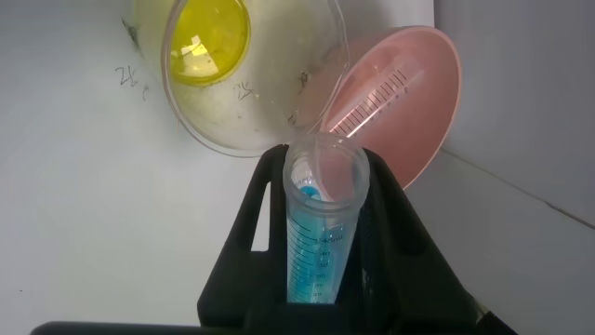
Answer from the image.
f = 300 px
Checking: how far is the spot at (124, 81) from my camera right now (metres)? 0.19 m
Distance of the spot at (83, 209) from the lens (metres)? 0.21 m
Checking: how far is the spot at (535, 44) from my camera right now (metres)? 0.24 m
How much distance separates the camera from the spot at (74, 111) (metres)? 0.18 m
